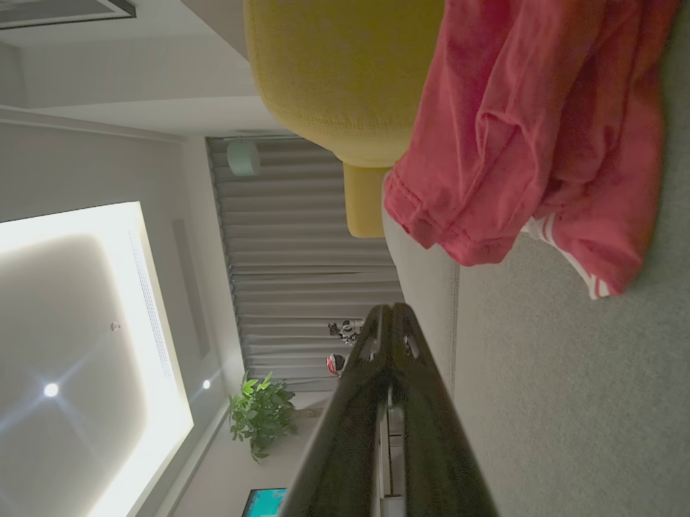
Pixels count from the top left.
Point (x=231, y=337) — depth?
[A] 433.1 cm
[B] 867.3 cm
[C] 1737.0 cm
A
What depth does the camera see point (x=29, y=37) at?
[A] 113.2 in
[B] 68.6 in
B
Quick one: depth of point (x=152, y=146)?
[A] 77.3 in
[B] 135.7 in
B
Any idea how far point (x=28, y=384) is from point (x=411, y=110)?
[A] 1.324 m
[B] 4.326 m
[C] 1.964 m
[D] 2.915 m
D
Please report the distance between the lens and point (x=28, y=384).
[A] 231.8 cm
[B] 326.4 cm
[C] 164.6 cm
A
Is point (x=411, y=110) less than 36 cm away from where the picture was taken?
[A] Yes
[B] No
B
